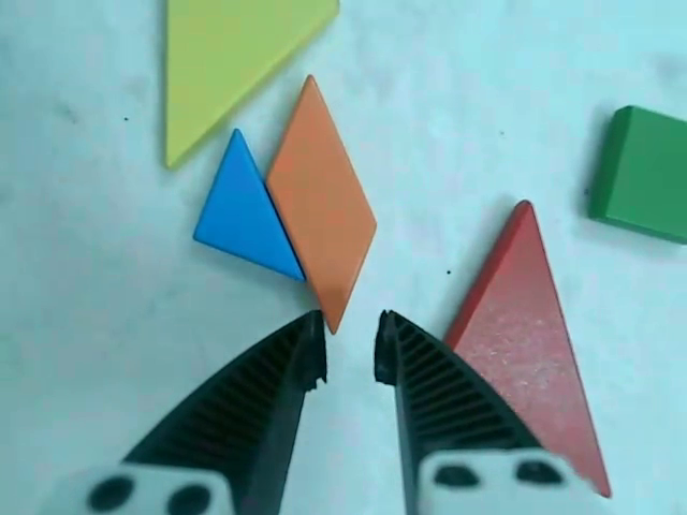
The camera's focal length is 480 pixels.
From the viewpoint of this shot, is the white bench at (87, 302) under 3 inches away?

nope

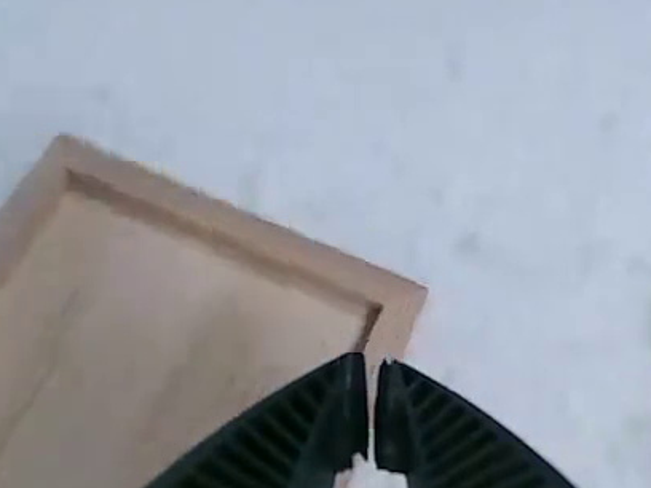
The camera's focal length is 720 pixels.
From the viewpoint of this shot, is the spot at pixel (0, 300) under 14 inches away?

yep

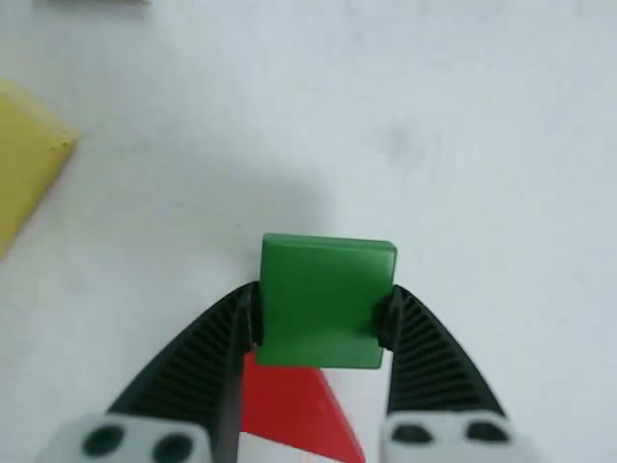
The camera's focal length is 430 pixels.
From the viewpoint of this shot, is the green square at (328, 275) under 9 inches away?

yep

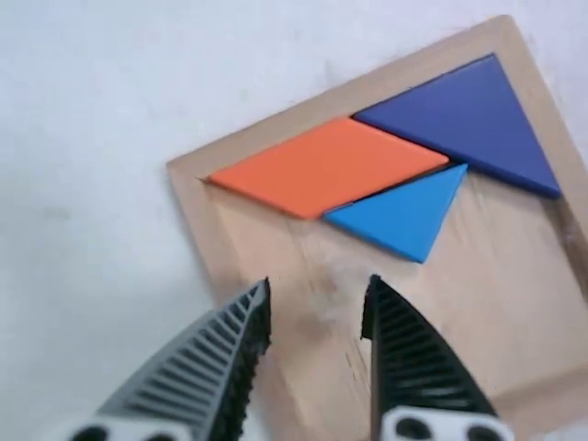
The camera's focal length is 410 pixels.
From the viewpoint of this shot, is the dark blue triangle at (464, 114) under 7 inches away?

yep

